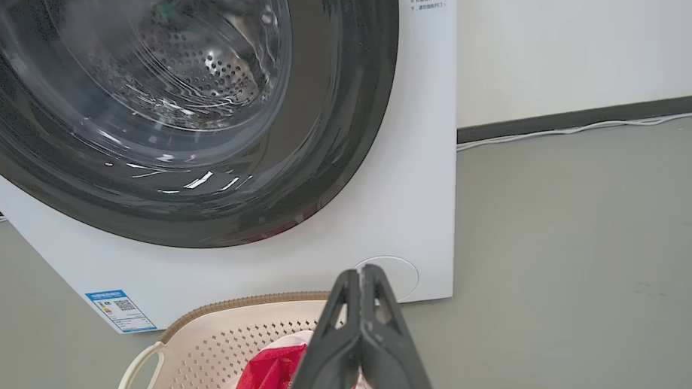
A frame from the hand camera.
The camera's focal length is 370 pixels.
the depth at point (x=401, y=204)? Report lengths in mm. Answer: Roughly 495 millimeters
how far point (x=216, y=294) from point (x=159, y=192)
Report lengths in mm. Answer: Roughly 202 millimeters
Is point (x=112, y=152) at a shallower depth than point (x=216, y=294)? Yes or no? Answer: Yes
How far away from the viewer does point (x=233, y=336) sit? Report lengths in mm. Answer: Roughly 525 millimeters
